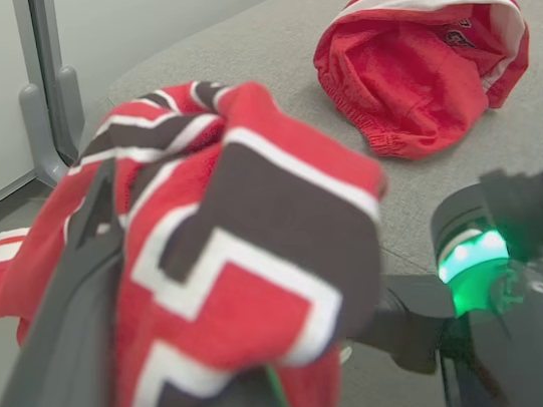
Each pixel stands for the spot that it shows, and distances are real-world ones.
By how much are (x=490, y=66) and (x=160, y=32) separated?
0.658m

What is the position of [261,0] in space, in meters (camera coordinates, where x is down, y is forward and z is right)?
(-0.512, 1.211, -0.018)

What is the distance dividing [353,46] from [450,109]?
0.091 meters

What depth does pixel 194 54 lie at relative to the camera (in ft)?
1.885

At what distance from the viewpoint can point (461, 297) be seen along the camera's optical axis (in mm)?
163

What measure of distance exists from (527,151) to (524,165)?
0.021 meters

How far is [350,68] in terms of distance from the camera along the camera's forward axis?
429 mm

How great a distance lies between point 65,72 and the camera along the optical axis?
2.475ft

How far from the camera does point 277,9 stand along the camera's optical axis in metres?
0.681

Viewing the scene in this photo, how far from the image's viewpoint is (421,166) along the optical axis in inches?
16.97

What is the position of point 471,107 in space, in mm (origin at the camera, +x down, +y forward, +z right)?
(-78, 428, 157)

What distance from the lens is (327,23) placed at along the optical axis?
624mm

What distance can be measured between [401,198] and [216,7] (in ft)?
2.644

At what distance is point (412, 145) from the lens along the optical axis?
0.417 meters

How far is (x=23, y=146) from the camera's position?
75.1 cm

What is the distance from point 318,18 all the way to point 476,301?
54.9 cm

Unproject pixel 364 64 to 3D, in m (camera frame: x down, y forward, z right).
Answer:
(-0.121, 0.441, 0.080)
